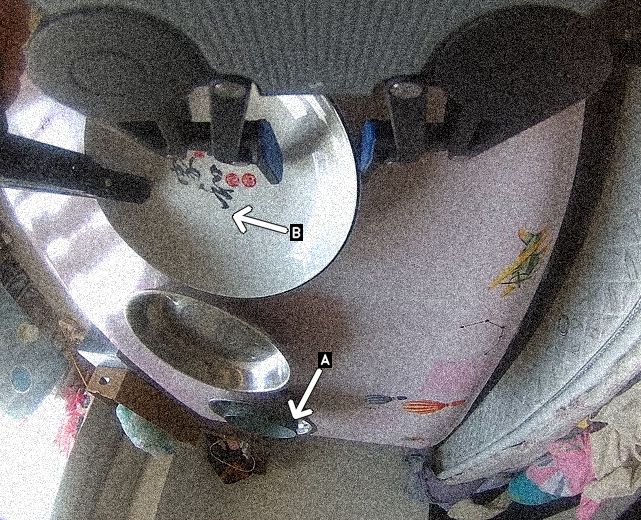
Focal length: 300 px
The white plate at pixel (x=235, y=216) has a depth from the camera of 19.7cm.
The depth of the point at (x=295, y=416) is 35.7cm.
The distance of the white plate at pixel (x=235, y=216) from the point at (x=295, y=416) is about 29.9cm.
